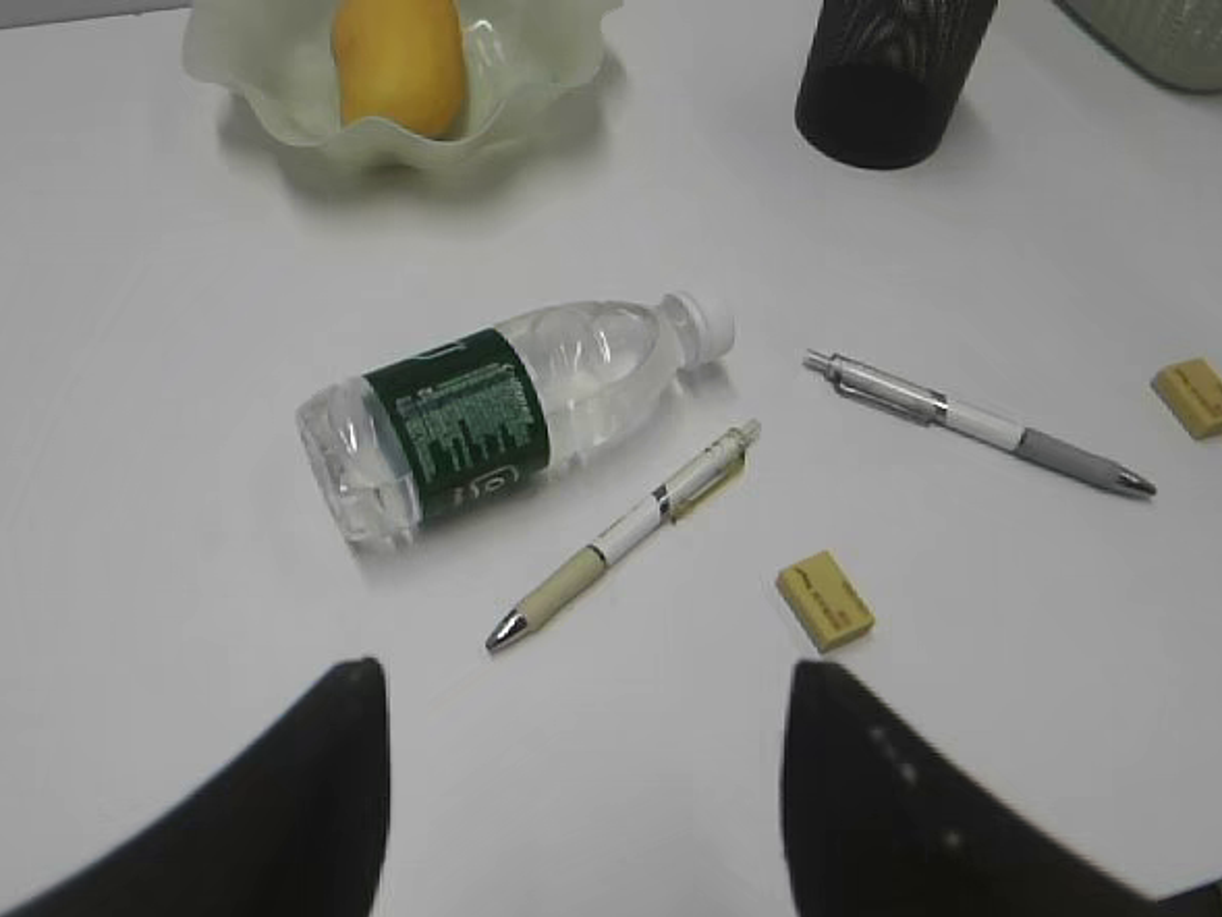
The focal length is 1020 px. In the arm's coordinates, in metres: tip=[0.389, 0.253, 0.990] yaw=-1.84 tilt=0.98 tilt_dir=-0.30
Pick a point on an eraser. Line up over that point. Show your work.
Eraser: at (826, 602)
Going straight down, the gripper lands: below the image
Gap right in the image ≈ 0.102 m
Gap up in the image ≈ 0.131 m
Image right, in the arm's axes = (cos(yaw), sin(yaw)) = (cos(-1.84), sin(-1.84)) = (-0.266, -0.964)
Image up, in the arm's axes = (-sin(yaw), cos(yaw)) = (0.964, -0.266)
Move = gap right × image right + gap up × image up = 0.102 × (-0.266, -0.964) + 0.131 × (0.964, -0.266) = (0.099, -0.133) m
Target = tip + move = (0.389, 0.253) + (0.099, -0.133) = (0.488, 0.120) m
Distance to move = √(0.099² + (-0.133)²) = 0.166 m
Already lined up (within 0.02 m)? 0.166 ≥ 0.02, so no
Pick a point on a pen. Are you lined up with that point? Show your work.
Pen: at (623, 536)
Going straight down, the gripper lands: below the image
Gap right in the image ≈ 0.029 m
Gap up in the image ≈ 0.158 m
Image right, in the arm's axes = (cos(yaw), sin(yaw)) = (cos(-1.84), sin(-1.84)) = (-0.266, -0.964)
Image up, in the arm's axes = (-sin(yaw), cos(yaw)) = (0.964, -0.266)
Move = gap right × image right + gap up × image up = 0.029 × (-0.266, -0.964) + 0.158 × (0.964, -0.266) = (0.145, -0.070) m
Target = tip + move = (0.389, 0.253) + (0.145, -0.070) = (0.534, 0.183) m
Distance to move = √(0.145² + (-0.070)²) = 0.161 m
Lined up (within 0.02 m)? 0.161 ≥ 0.02, so no
